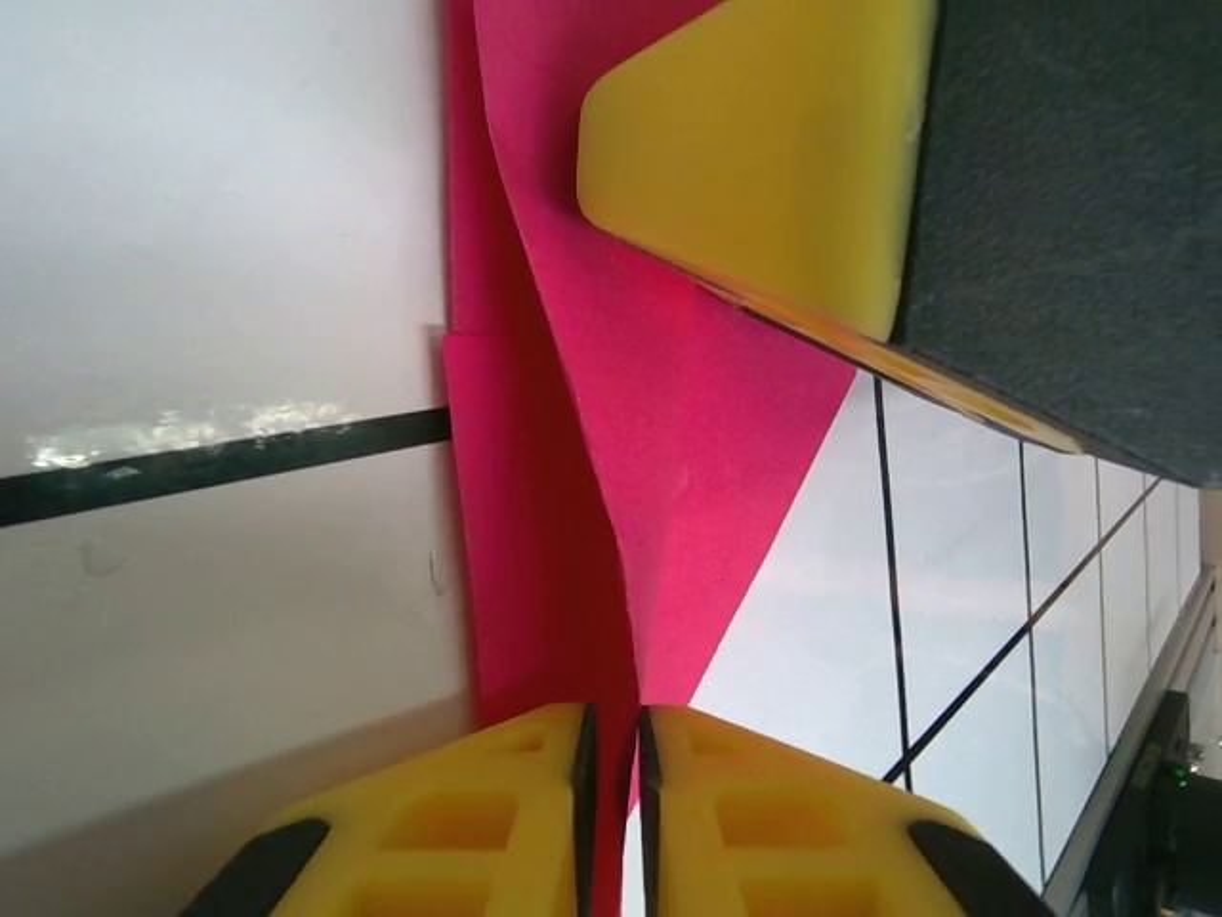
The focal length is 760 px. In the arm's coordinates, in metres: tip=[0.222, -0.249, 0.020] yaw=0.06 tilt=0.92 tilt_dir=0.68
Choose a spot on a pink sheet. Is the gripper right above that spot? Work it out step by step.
Pink sheet: at (642, 425)
Spot straight below the gripper: (610, 735)
Offset right in the image ≈ 0.012 m
Offset up in the image ≈ 0.039 m
Image right, in the arm's axes = (cos(yaw), sin(yaw)) = (cos(0.06), sin(0.06)) = (0.998, 0.060)
Image up, in the arm's axes = (-sin(yaw), cos(yaw)) = (-0.060, 0.998)
Move = offset right · image right + offset up · image up = 0.012 · (0.998, 0.060) + 0.039 · (-0.060, 0.998) = (0.010, 0.040) m
Target = tip + move = (0.222, -0.249) + (0.010, 0.040) = (0.232, -0.209) m
Length of the move = √(0.010² + 0.040²) = 0.041 m
Lined up (within 0.02 m)? 0.041 ≥ 0.02, so no
